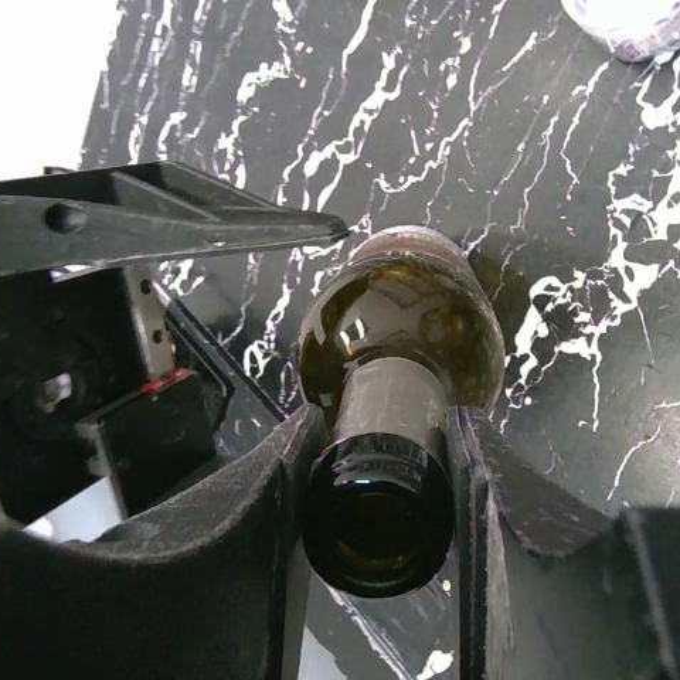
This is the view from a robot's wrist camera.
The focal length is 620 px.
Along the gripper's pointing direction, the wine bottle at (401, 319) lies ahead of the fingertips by 4 centimetres.
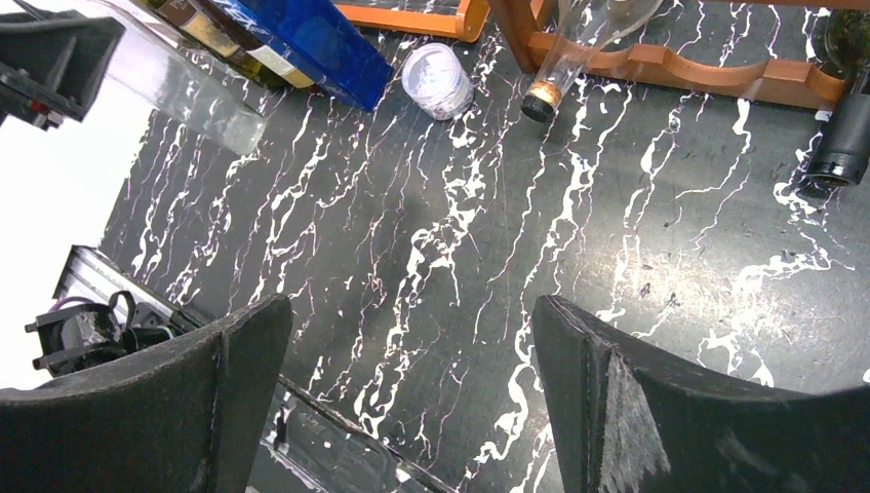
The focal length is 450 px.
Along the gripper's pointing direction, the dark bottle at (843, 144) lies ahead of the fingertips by 16 centimetres.
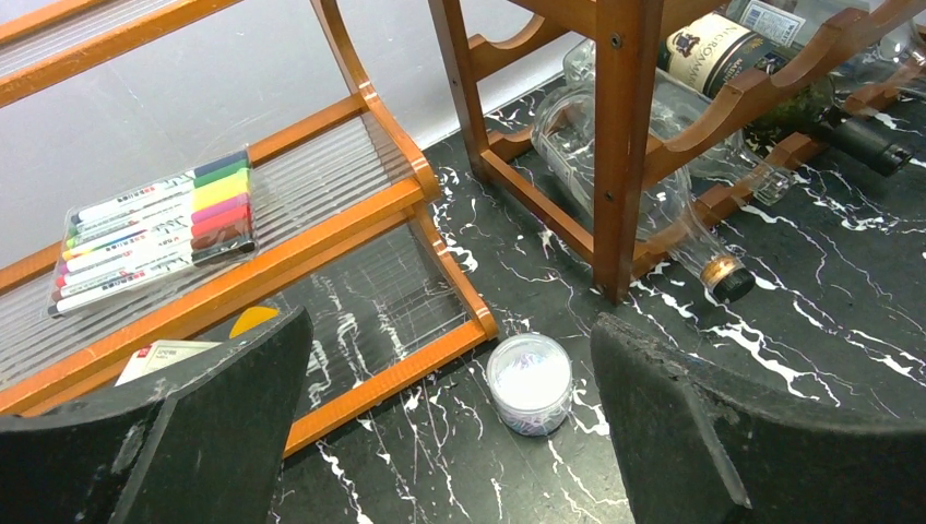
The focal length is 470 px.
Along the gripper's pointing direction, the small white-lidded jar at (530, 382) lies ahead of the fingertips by 7 centimetres.
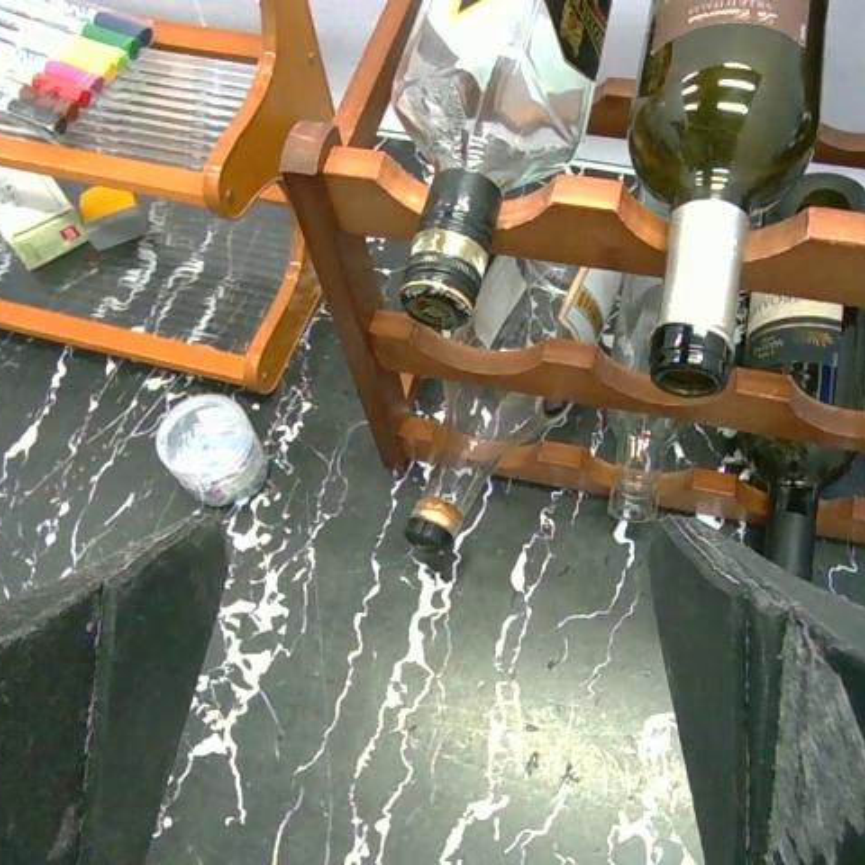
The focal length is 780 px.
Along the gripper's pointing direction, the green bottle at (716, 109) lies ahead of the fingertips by 19 centimetres.
